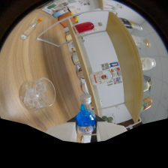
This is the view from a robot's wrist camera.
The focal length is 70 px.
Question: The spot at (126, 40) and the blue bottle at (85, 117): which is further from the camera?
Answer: spot at (126, 40)

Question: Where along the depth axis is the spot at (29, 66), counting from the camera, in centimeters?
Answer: 14.8

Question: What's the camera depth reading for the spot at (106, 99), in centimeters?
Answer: 212.3

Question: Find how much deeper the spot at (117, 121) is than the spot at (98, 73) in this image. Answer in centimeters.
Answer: 214.3

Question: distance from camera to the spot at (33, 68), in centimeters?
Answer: 16.4

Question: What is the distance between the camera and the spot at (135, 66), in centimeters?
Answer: 15.4

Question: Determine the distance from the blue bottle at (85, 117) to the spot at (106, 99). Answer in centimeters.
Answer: 220.9

